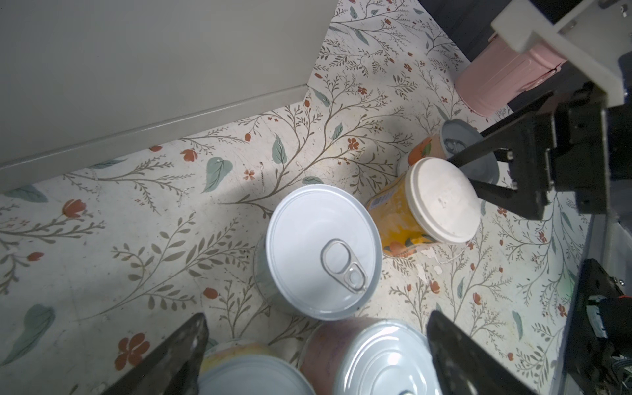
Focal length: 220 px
farther item, point [535, 245] vs point [188, 190] = point [535, 245]
distant one of point [456, 149], point [70, 157] = point [456, 149]
farther one between point [144, 377] and point [175, 131] = point [175, 131]
real distance point [70, 157] to point [175, 131] (cm) = 6.3
